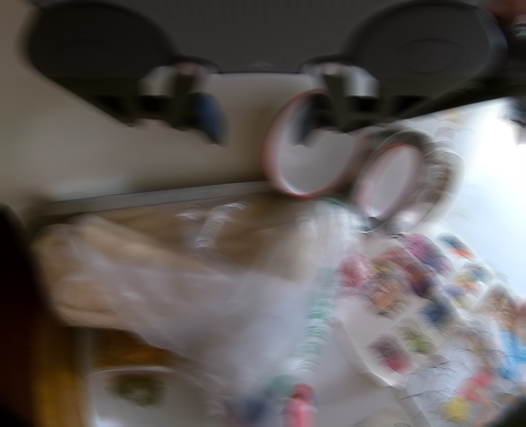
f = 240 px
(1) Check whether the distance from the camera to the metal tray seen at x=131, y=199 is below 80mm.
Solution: No
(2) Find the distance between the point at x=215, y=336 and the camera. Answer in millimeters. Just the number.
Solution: 164
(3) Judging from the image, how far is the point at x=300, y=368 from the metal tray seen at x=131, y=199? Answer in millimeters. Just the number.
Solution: 160
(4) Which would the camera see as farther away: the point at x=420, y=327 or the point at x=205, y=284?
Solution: point at x=420, y=327
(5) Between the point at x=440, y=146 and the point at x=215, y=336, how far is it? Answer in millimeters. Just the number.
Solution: 413
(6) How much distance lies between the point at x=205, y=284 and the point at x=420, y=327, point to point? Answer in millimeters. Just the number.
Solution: 343
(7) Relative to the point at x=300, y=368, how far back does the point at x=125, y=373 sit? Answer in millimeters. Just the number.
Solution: 39
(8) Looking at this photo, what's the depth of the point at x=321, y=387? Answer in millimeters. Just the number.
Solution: 231
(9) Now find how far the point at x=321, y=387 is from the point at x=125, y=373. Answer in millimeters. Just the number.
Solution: 229
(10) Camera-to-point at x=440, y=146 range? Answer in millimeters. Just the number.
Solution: 313
